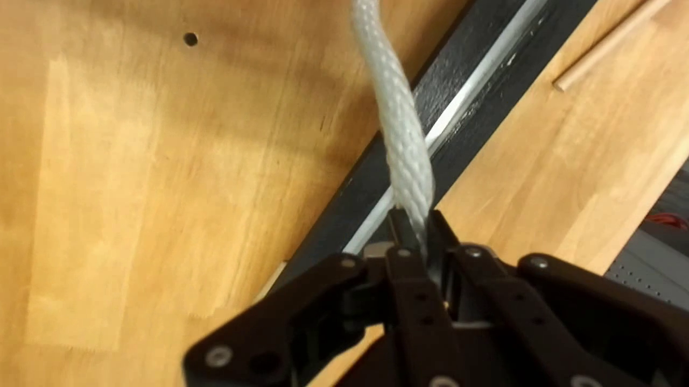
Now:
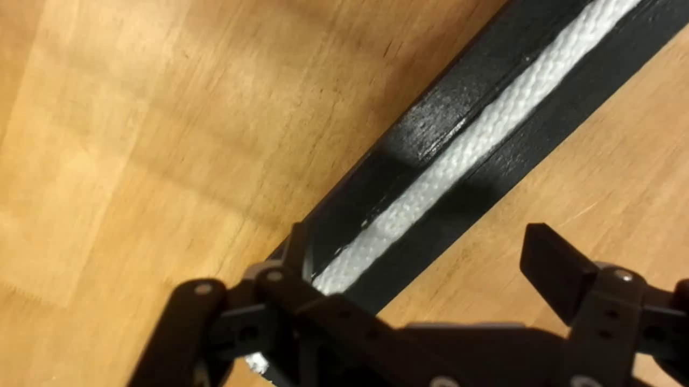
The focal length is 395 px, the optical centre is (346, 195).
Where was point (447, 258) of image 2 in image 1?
hidden
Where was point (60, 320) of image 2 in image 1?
[113, 360]
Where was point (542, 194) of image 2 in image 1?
[454, 200]
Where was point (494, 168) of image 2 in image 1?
hidden
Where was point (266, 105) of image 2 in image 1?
[238, 180]
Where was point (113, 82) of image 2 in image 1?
[113, 187]
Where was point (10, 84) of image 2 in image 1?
[28, 204]
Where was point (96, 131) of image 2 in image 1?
[108, 225]
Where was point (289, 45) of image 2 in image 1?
[247, 135]
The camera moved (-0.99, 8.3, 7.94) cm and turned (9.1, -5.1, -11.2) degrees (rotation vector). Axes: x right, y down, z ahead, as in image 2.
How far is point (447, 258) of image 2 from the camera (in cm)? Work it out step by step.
Match in image 1: hidden, so can't triangulate
Depth: about 27.9 cm
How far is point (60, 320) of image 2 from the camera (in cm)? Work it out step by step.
Match in image 1: (113, 360)
Lens distortion: small
With the camera's turn undone = (113, 360) rotated by (-9.1, 5.1, 11.2) degrees = (110, 380)
Shift in y = 380 - 320 = 60 px
Pixels from centre = 380 - 195 = 185 px
Depth = (focal length * move down - pixels from centre * move ahead) / shift = (395 * 8.3 - 185 * 7.94) / 60 = (3278.5 - 1468.9) / 60 = 1809.6 / 60 = 30.2 cm
